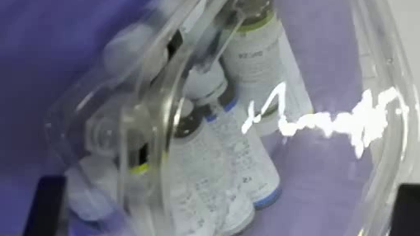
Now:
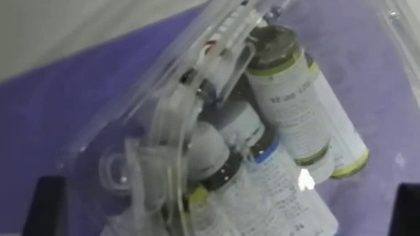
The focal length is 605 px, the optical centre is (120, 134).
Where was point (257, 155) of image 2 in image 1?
[221, 110]
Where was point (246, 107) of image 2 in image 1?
[214, 61]
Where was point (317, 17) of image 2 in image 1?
out of view
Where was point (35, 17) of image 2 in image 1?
out of view
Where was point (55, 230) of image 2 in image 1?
on the gripper
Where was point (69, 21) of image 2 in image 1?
out of view
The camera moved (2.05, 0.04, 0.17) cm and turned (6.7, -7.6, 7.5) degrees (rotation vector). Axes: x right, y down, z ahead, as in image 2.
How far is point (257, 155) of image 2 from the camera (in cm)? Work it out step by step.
Same point in image 1: (221, 110)
Lens distortion: small
Corrected for the turn = (221, 110) rotated by (-6.7, 7.6, -7.5) degrees = (306, 162)
Disparity in x = 306 − 257 = 49 px
Pixels from centre = 306 − 120 = 186 px
Depth = (focal length × move right − pixels from centre × move ahead) / disparity = (605 × 2.05 − 186 × 0.17) / 49 = (1240.25 − 31.62) / 49 = 1208.63 / 49 = 24.7 cm
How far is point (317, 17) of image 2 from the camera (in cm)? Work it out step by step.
Same point in image 1: out of view, so can't triangulate
Depth ≈ 33.0 cm
